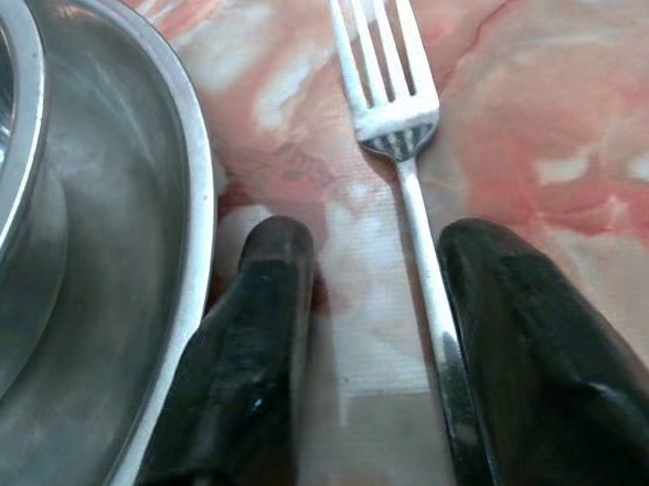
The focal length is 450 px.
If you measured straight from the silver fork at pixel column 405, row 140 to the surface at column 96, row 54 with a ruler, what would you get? Approx. 9.0 centimeters
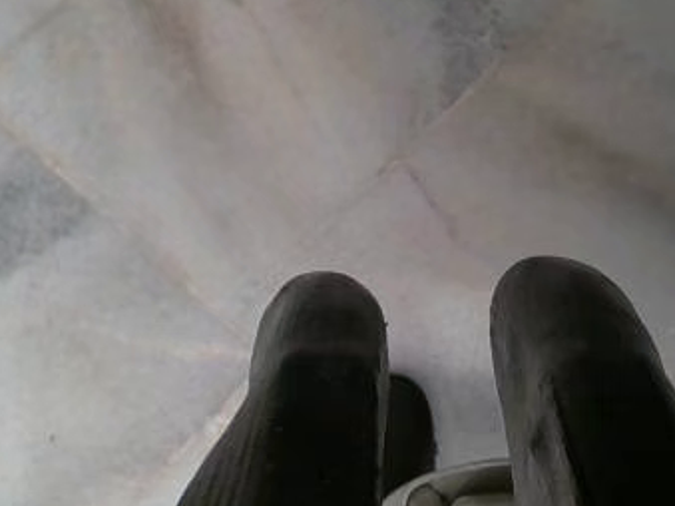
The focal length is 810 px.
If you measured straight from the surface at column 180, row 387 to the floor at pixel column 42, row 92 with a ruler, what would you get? Approx. 25.2 centimeters
